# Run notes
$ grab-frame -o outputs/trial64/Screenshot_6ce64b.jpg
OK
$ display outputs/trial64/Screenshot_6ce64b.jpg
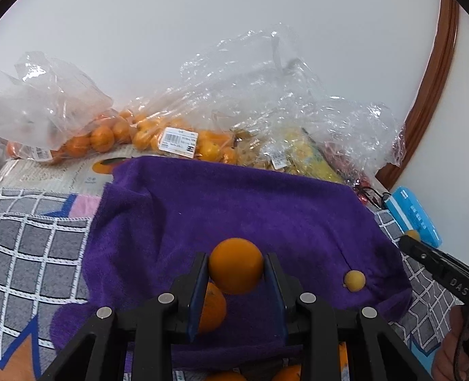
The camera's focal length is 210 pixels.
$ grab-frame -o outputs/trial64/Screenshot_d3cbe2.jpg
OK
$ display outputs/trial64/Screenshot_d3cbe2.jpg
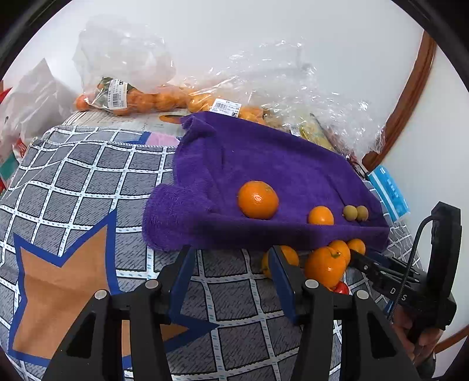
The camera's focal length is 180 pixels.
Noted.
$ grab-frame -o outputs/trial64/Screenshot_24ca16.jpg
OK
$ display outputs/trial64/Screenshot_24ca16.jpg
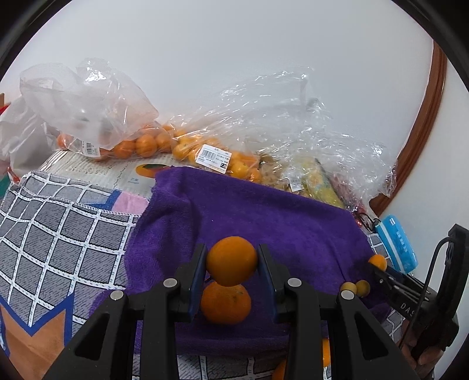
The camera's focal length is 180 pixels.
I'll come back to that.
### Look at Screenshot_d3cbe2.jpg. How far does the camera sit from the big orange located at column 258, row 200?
~16.8 cm

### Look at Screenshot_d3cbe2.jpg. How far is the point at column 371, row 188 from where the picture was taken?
~37.1 cm

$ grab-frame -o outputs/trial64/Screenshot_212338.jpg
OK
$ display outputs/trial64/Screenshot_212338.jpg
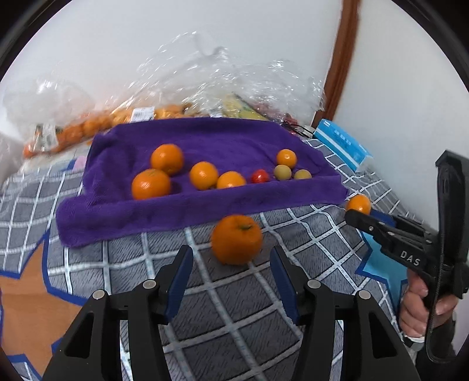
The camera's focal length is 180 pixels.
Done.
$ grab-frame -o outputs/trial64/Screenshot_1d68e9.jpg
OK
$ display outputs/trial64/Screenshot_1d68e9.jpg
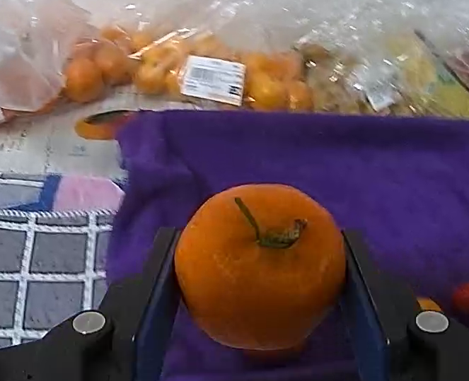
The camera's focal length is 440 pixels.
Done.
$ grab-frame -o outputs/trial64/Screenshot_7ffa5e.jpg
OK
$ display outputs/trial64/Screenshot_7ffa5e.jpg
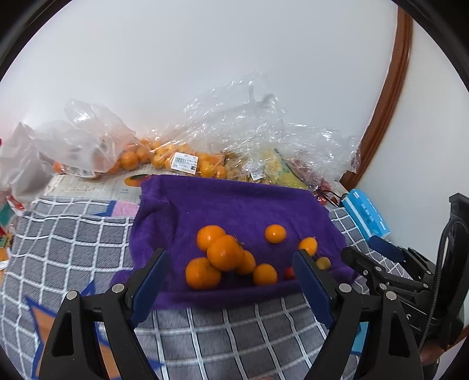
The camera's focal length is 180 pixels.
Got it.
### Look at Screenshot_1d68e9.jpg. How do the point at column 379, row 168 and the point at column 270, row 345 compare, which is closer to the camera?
the point at column 270, row 345

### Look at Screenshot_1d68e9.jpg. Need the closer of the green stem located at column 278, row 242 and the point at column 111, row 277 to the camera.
the green stem located at column 278, row 242

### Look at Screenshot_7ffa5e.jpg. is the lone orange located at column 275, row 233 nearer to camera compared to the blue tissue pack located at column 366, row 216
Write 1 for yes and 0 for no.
1

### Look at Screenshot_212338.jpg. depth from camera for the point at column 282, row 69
~29.3 cm

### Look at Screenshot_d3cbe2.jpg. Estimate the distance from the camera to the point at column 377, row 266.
~13.8 cm

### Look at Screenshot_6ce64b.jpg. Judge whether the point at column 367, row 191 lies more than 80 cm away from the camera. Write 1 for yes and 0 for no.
0

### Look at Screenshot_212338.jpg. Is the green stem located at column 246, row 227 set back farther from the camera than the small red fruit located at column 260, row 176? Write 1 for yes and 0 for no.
0

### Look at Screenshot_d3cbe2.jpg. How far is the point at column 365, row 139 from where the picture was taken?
~42.4 cm

